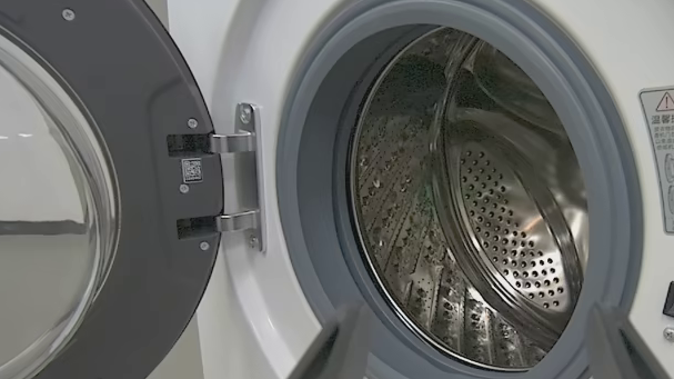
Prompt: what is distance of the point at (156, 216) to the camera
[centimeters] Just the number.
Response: 53.4

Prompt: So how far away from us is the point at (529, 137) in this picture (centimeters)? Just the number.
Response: 76.2

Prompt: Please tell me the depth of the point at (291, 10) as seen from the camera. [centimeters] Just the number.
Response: 50.3

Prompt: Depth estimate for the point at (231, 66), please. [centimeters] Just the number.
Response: 56.5

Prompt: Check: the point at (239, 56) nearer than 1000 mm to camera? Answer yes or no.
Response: yes

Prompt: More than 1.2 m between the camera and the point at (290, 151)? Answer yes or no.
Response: no

